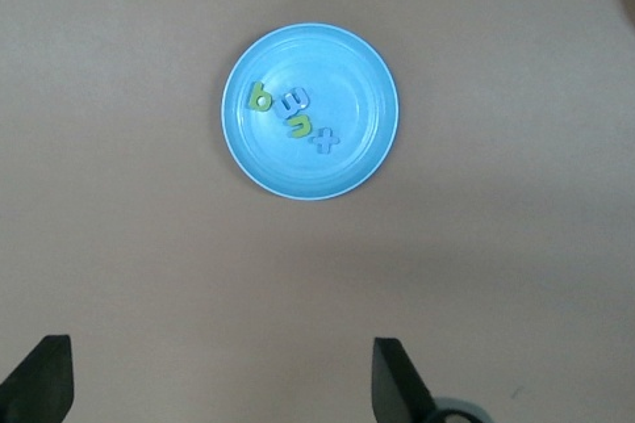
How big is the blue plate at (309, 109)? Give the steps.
True span ~ 19.7 cm
Opposite edges: (309, 24), (309, 199)
Span in pixels = 199 - 24 = 175 px
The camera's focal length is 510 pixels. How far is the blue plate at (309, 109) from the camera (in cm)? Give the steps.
Distance = focal length * true span / span in pixels = 510 * 19.7 / 175 = 57.4 cm
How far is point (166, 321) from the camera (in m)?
0.634
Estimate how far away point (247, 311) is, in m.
0.630
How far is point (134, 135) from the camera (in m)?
0.608
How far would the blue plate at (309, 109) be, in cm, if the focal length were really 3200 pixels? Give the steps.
Distance = focal length * true span / span in pixels = 3200 * 19.7 / 175 = 360.2 cm
